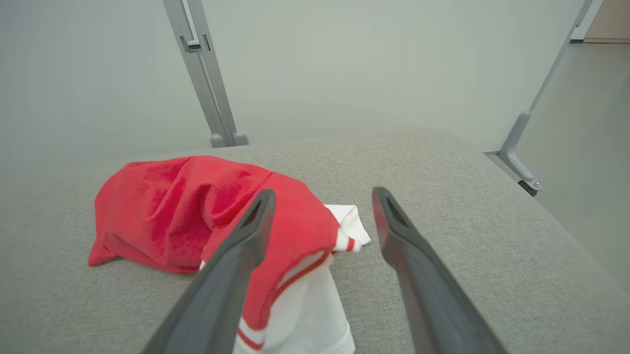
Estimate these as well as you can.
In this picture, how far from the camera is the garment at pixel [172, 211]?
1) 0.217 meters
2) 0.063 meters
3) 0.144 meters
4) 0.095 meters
1) 0.217 meters
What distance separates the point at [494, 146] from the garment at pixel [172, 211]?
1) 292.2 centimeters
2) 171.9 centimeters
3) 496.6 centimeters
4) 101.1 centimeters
4) 101.1 centimeters
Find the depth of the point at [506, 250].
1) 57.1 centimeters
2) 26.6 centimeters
2) 26.6 centimeters
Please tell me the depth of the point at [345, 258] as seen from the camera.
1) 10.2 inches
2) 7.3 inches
1) 10.2 inches
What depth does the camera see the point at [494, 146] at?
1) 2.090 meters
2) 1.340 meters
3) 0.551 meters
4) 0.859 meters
4) 0.859 meters
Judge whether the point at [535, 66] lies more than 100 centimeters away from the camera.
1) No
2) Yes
1) No
